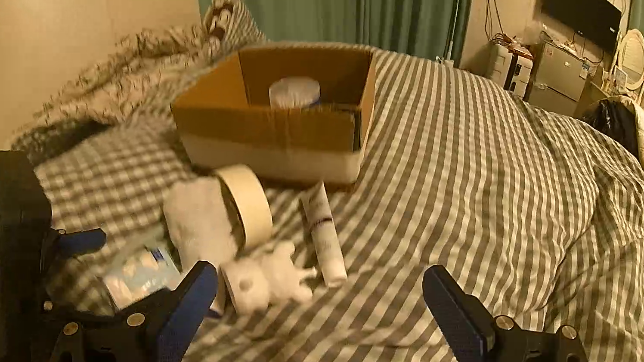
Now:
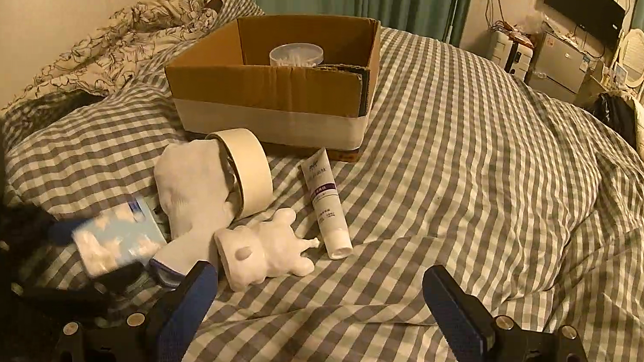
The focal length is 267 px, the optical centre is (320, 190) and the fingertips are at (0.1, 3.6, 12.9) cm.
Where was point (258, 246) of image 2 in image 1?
[260, 277]
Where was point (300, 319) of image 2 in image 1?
[298, 341]
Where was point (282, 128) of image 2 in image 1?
[281, 163]
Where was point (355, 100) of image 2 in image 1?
[348, 137]
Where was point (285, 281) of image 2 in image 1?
[285, 307]
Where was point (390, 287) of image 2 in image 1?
[381, 313]
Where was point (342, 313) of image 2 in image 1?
[336, 336]
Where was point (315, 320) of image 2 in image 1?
[312, 343]
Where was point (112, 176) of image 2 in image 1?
[124, 208]
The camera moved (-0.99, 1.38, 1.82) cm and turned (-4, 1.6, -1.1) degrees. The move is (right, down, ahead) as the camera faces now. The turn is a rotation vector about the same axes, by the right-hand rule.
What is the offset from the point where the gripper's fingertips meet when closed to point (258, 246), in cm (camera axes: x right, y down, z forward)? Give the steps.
Match in image 1: (260, 277)
Lens distortion: too large to triangulate
Estimated depth ≈ 18.2 cm
Right of the camera ≈ -4.4 cm
Down from the camera ≈ 4.0 cm
From the fingertips = (right, down, depth) − fingertips = (-4.4, 4.0, 18.2) − (0.1, 3.6, 12.9) = (-4.5, 0.4, 5.3) cm
Between the fingers? no
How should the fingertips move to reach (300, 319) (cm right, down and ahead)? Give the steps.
Match in image 1: (298, 341)
Lens distortion: too large to triangulate
Estimated depth ≈ 15.7 cm
Right of the camera ≈ -1.3 cm
Down from the camera ≈ 8.3 cm
From the fingertips = (right, down, depth) − fingertips = (-1.3, 8.3, 15.7) − (0.1, 3.6, 12.9) = (-1.4, 4.7, 2.8) cm
Between the fingers? no
